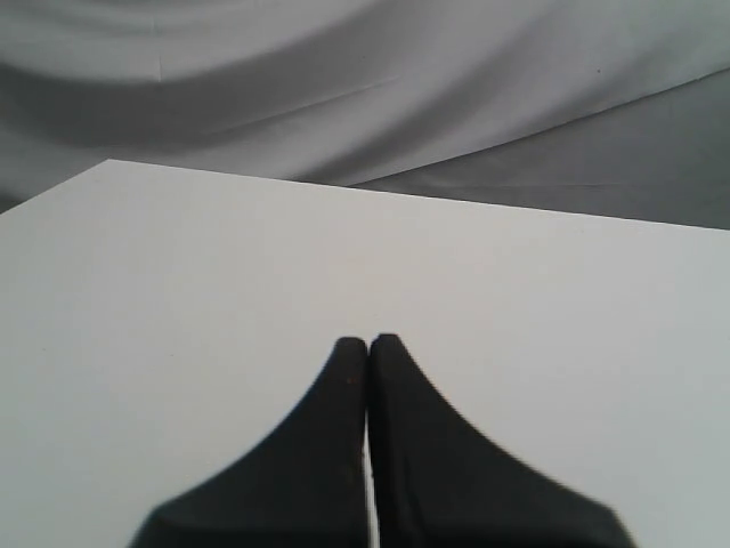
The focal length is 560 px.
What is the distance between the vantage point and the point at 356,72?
118.0cm

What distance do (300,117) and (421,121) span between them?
0.266m

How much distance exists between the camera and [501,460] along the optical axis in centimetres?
7.1

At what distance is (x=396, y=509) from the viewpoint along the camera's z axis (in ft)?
0.236

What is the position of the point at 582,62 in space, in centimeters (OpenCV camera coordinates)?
(43.9, -37.3, 113.4)

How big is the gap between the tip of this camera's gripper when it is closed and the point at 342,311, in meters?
0.374

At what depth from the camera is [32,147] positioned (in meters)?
1.324

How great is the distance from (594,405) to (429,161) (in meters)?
0.946

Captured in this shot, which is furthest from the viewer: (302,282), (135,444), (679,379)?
(302,282)

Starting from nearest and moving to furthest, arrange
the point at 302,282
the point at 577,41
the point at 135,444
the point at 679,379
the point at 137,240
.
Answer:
the point at 135,444 → the point at 679,379 → the point at 302,282 → the point at 137,240 → the point at 577,41

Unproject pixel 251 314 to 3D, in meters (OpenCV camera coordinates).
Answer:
(-0.097, 0.057, 0.490)

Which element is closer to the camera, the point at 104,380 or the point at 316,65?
the point at 104,380

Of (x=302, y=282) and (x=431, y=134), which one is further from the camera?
(x=431, y=134)

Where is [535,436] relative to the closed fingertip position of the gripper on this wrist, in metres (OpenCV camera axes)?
(0.109, 0.089, 0.244)

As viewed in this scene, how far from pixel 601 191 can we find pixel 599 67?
0.271 meters

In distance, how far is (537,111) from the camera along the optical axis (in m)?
1.195

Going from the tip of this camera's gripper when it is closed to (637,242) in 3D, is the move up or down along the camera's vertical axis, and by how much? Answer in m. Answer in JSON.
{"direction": "up", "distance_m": 0.038}

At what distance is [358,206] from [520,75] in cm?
64.6

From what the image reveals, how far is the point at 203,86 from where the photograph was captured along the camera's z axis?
121.1 centimetres

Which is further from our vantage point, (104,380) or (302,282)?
(302,282)

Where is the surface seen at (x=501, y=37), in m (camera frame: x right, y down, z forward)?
(0.274, -0.419, 1.121)

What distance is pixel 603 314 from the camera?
0.480m

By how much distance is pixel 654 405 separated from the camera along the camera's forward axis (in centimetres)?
38.3

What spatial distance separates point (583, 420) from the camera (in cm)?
37.4

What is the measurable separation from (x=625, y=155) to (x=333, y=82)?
646mm

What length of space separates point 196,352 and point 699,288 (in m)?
0.442

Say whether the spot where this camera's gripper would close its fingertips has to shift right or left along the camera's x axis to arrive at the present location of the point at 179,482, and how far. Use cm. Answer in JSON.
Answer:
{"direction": "left", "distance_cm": 11.1}
